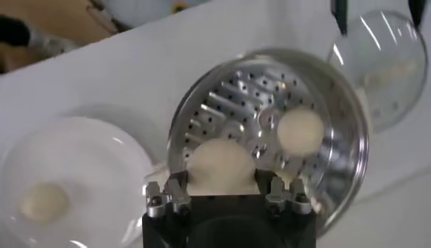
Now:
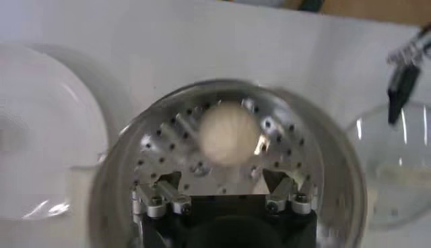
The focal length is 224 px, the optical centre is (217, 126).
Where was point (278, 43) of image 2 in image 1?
[249, 34]
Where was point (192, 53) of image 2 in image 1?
[180, 67]
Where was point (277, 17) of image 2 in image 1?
[241, 13]
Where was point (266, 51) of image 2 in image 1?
[241, 44]
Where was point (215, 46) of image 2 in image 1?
[198, 55]
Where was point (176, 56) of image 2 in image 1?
[168, 74]
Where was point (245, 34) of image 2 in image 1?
[219, 36]
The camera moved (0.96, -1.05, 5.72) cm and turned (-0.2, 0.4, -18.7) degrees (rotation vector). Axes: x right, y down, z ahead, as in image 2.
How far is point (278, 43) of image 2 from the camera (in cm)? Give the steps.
Match in image 1: (249, 34)
Lens distortion: small
Without the rotation = (249, 34) rotated by (0.2, -0.4, 18.7) degrees = (275, 48)
Parallax in y = 48 - 43 = 5 px, too small to triangulate
Estimated depth ≈ 43.3 cm
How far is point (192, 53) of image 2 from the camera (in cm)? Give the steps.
Match in image 1: (180, 67)
Lens distortion: small
Without the rotation = (180, 67) rotated by (0.2, -0.4, 18.7) degrees = (199, 57)
Parallax in x = 199 - 192 = 7 px, too small to triangulate
Estimated depth ≈ 41.8 cm
